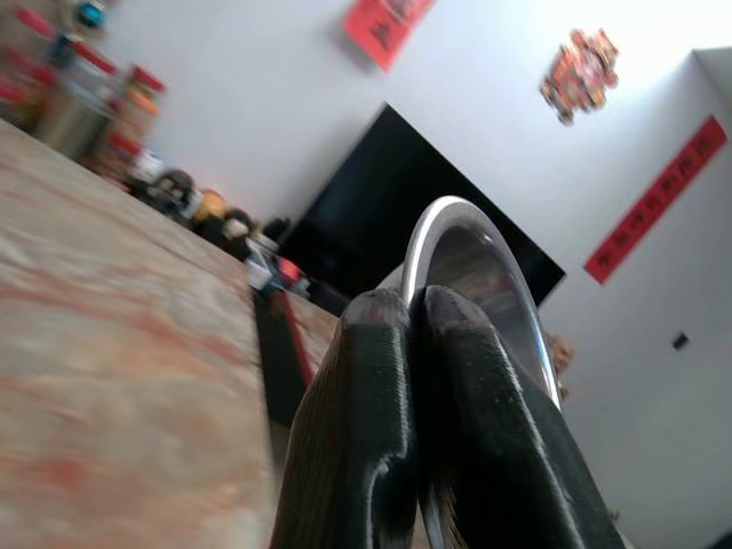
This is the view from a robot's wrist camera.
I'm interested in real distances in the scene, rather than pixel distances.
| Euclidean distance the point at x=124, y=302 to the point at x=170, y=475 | 25.4 cm. |
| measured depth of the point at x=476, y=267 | 18.0 cm. |
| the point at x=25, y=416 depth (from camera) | 32.3 cm. |
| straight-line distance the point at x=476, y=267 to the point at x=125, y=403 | 35.4 cm. |
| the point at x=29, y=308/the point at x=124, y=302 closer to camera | The point at x=29, y=308. |
